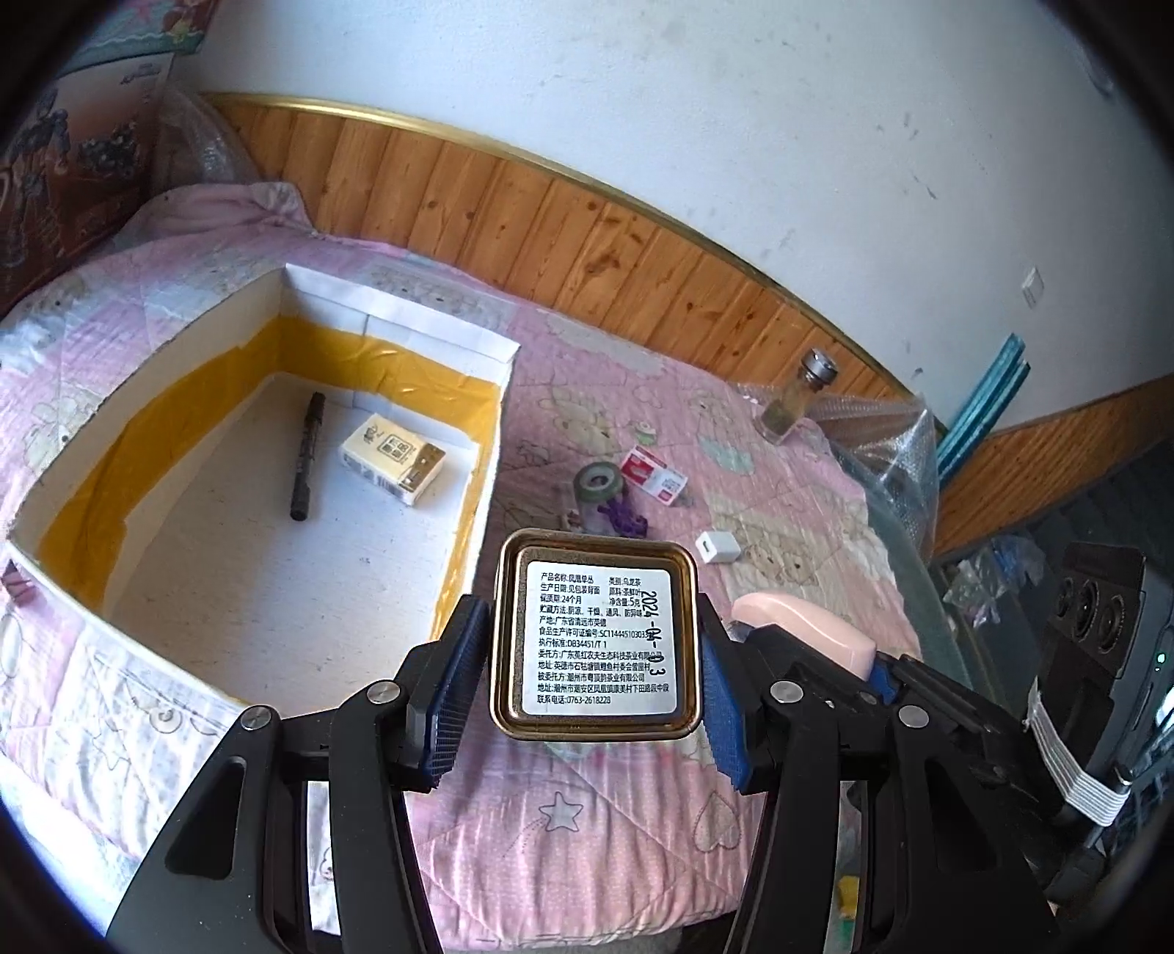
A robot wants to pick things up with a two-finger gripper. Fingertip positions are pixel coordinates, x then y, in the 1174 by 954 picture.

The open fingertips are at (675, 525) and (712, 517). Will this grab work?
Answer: No

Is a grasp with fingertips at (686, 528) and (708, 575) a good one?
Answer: No

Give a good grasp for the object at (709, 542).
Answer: [[705, 528], [729, 574]]

